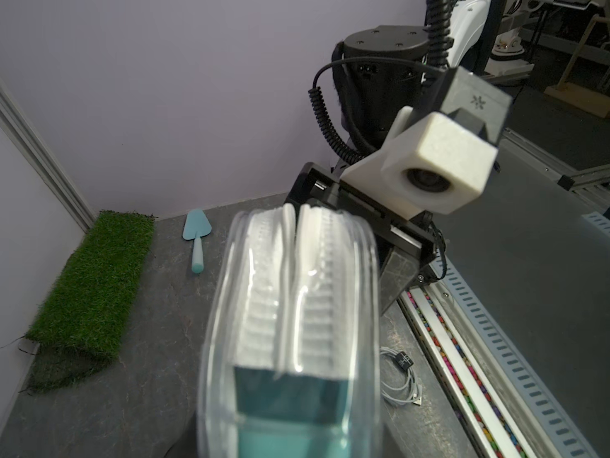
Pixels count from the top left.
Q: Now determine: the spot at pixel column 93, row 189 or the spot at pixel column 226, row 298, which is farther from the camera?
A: the spot at pixel column 93, row 189
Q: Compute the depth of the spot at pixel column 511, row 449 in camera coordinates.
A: 41.6 cm
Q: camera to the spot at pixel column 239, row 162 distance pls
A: 73.5 cm
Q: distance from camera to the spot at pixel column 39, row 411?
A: 44.0 cm
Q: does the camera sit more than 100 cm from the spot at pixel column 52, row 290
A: no
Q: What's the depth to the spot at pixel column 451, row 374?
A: 47.7 cm
